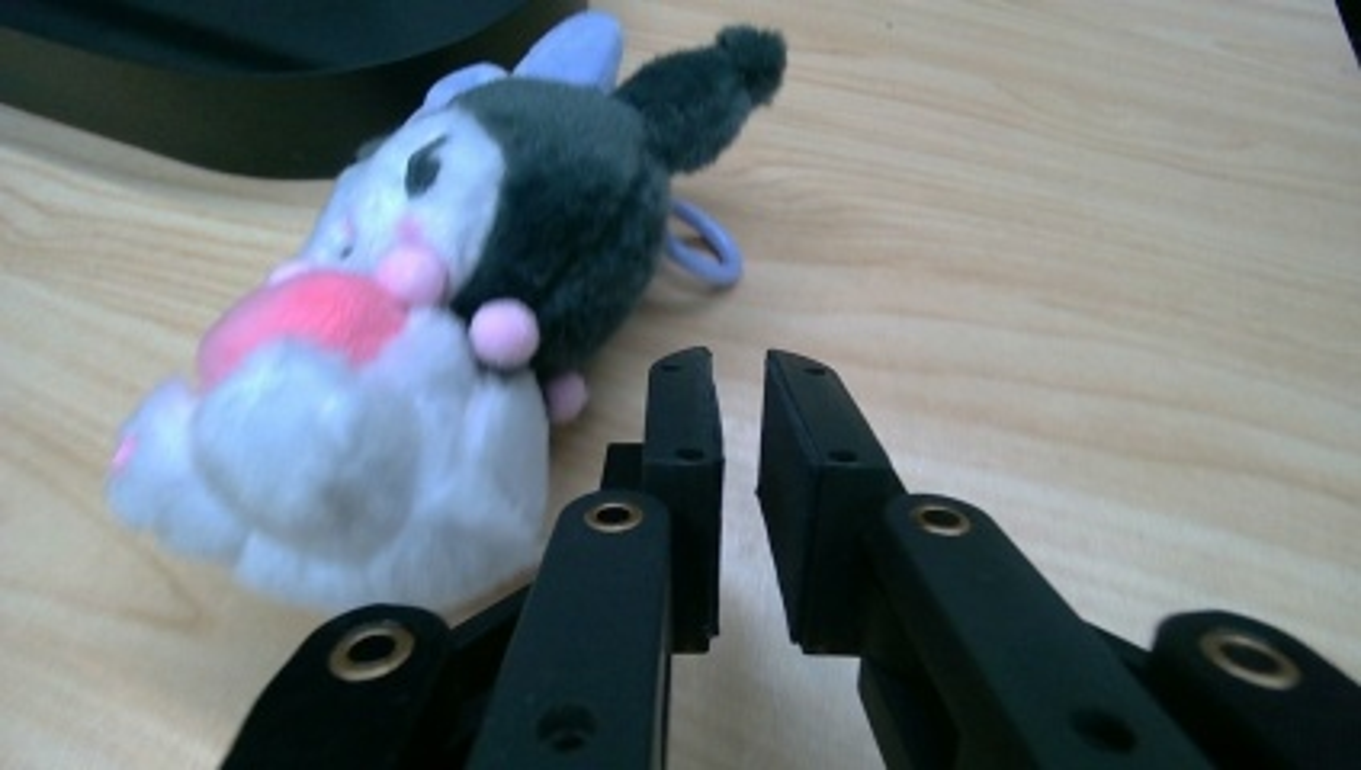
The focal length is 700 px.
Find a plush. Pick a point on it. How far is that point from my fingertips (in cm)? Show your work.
Where the fingertips would meet: pixel (734, 425), depth ≈ 11.2 cm
Plush: pixel (332, 463), depth ≈ 7.8 cm
Forward = object depth - fingertip depth = 7.8 - 11.2 = -3.4 cm
Right of the fingertips ≈ -4.8 cm
Down from the fingertips ≈ 0.2 cm
Distance = √(forward² + right² + down²) = √((-3.4)² + (-4.8)² + 0.2²) = 5.9 cm
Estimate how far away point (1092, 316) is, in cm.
16.7
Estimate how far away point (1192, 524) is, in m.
0.136
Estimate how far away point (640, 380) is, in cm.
15.1
